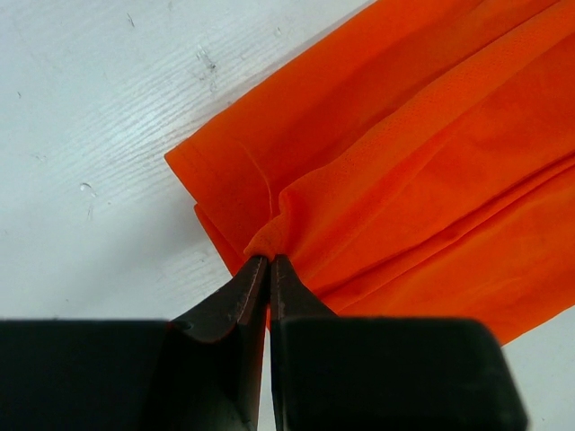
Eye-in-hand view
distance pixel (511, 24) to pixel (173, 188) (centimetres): 22
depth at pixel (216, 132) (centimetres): 19
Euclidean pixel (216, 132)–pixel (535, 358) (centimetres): 30
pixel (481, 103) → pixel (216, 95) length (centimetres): 16
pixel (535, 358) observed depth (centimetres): 28
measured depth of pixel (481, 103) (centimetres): 21
